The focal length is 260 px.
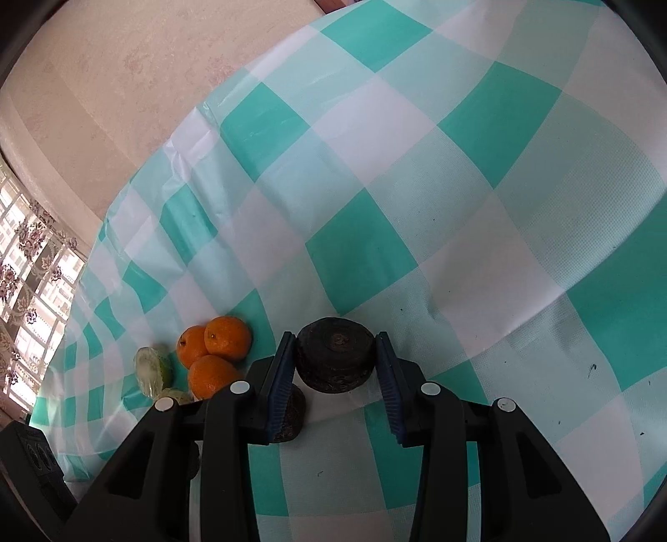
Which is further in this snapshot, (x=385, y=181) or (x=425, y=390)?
(x=385, y=181)

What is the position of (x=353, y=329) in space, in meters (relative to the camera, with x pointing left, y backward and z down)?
(-0.009, -0.120, 0.025)

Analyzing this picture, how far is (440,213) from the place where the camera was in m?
0.122

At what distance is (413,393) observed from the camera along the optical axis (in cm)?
7.6

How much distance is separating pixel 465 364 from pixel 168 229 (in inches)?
9.95

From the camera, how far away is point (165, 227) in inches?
7.92

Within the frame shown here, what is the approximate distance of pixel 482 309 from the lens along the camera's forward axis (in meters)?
0.100

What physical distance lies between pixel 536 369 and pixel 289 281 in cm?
15.9

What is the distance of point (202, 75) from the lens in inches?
15.92

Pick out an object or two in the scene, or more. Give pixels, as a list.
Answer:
- pink wall [104,82]

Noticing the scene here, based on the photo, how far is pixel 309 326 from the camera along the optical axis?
12.1cm

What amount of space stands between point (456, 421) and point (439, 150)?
12.5 centimetres

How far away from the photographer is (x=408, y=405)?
7.1cm

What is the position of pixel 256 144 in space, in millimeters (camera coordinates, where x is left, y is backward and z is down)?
(56, -160, -94)

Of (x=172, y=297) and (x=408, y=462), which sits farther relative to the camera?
(x=172, y=297)

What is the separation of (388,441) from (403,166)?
143mm

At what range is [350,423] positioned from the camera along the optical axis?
11.5 cm

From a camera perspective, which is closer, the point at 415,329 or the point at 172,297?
the point at 415,329
